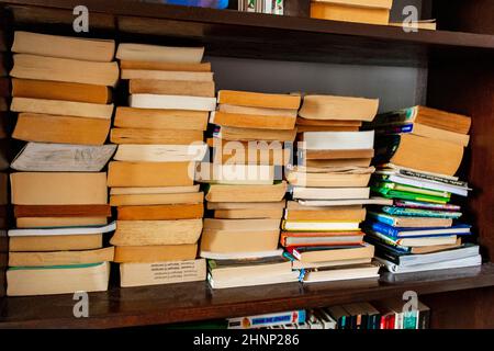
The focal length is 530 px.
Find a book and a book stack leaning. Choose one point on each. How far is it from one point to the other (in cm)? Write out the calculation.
Book: pixel (65, 70), depth ≈ 64.6 cm
Book stack leaning: pixel (62, 163), depth ≈ 65.2 cm
Offset across the image ≈ 11.3 cm
Depth offset = 65.2 - 64.6 = 0.6 cm
Distance = sqrt(offset across the image^2 + depth offset^2) = sqrt(11.3^2 + 0.6^2) = 11.3 cm
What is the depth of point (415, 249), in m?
0.766
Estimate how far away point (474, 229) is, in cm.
83.5
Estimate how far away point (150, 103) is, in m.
0.666
